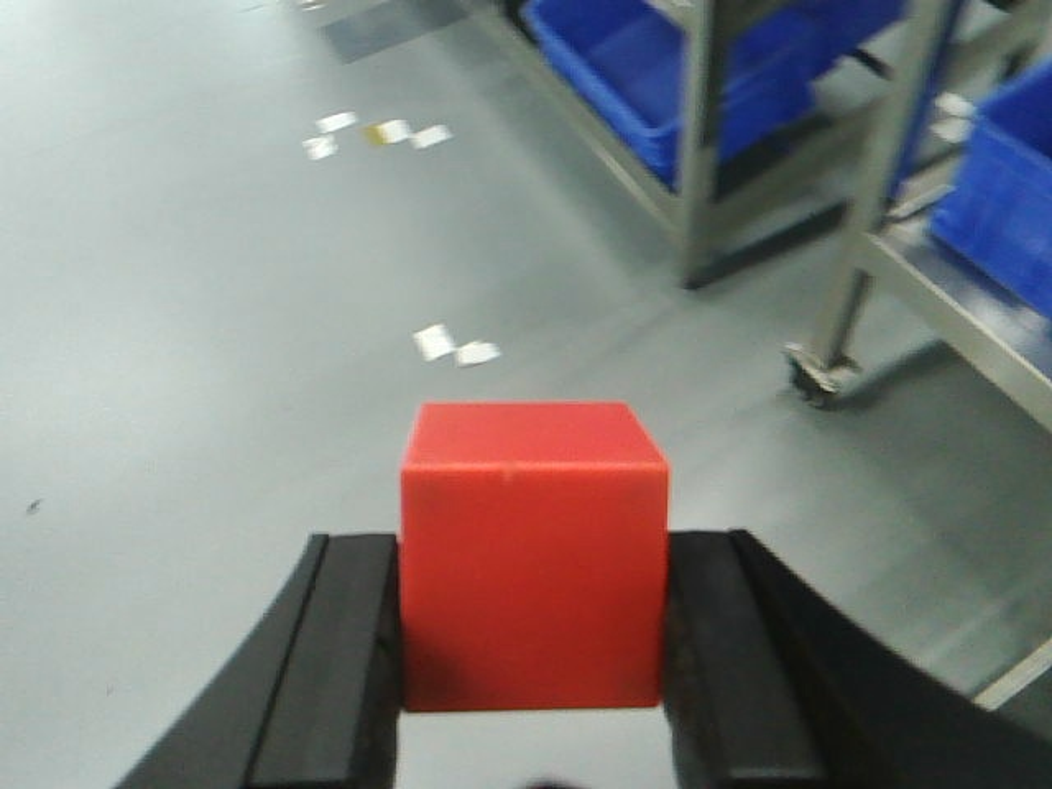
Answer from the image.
<question>Tell me how wide the red cube seen at 535,554 is. Measure in centimeters. A rough figure will do.</question>
<answer>4 centimetres</answer>
<question>What is the distance between the camera and the red cube seen at 535,554?
[A] 3 centimetres
[B] 6 centimetres
[C] 2 centimetres
[D] 11 centimetres</question>
<answer>D</answer>
